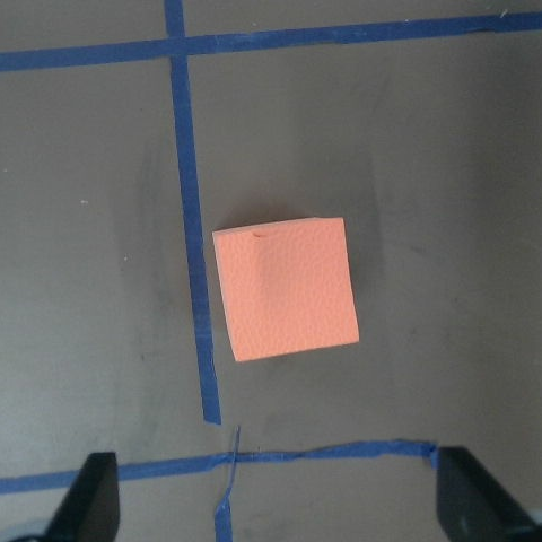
Prompt: How long is a straight line from the fingertips to the orange block?
Response: The distance from the fingertips to the orange block is 4.0 in.

